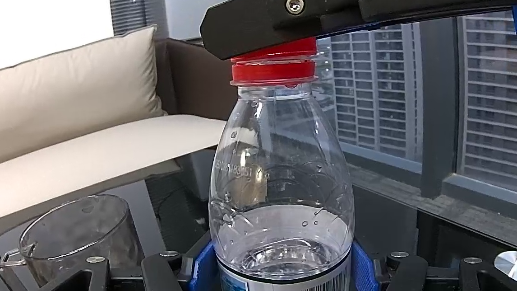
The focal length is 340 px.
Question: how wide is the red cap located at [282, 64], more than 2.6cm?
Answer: No.

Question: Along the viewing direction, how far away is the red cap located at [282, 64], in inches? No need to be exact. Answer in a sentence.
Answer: The depth of the red cap located at [282, 64] is 5in.

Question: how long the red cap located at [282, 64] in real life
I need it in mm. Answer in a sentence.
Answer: Tip to tip, the red cap located at [282, 64] measures about 30mm.

